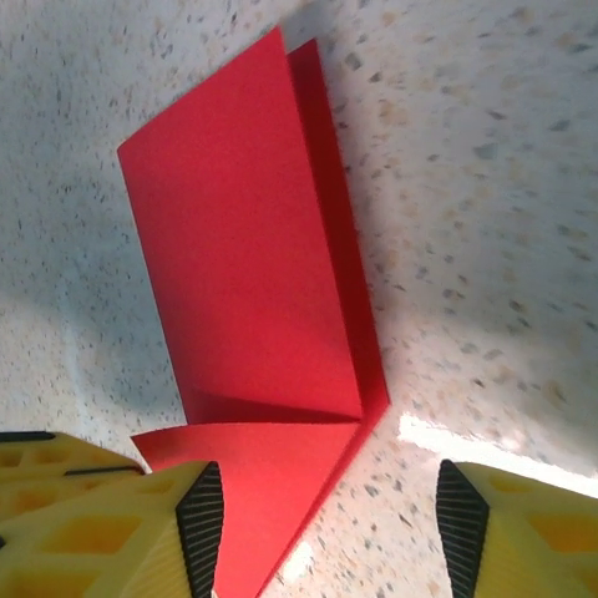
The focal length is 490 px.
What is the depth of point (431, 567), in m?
0.131
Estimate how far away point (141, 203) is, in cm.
17.3
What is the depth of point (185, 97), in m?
0.145
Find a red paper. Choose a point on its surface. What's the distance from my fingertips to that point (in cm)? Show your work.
Where the fingertips would meet: at (330, 485), depth ≈ 9.3 cm
Red paper: at (234, 173), depth ≈ 13.7 cm
Ahead = object depth − fingertip depth = 13.7 − 9.3 = 4.4 cm
Right of the fingertips ≈ -2.6 cm
Down from the fingertips ≈ -7.1 cm
Straight-line distance = √(ahead² + right² + down²) = √(4.4² + (-2.6)² + (-7.1)²) = 8.7 cm
